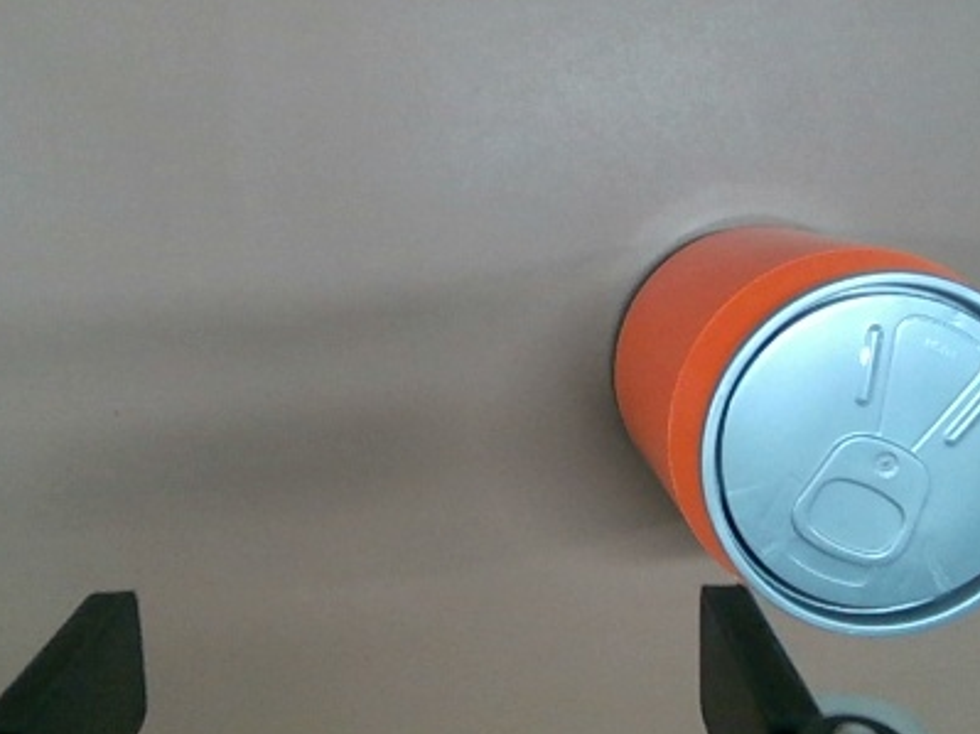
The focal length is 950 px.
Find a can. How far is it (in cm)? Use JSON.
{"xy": [848, 418], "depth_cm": 41.9}
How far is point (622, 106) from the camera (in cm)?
60.4
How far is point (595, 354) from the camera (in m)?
0.619
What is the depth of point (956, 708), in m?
0.645
